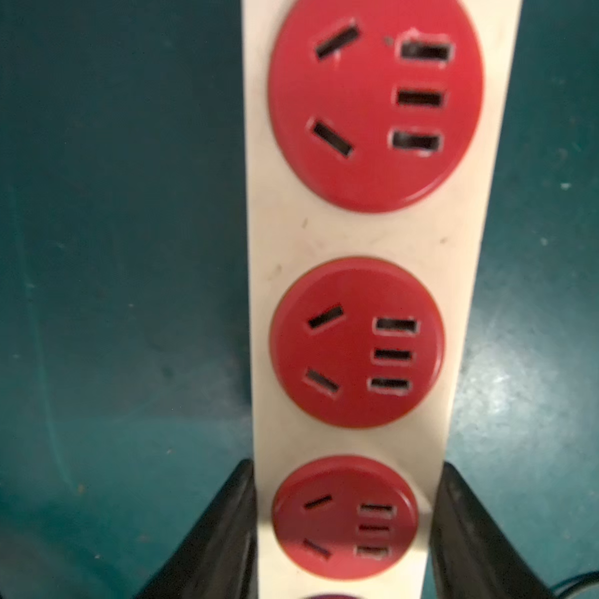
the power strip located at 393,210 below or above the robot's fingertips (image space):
above
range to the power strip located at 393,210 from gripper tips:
73 mm
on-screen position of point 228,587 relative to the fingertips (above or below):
below
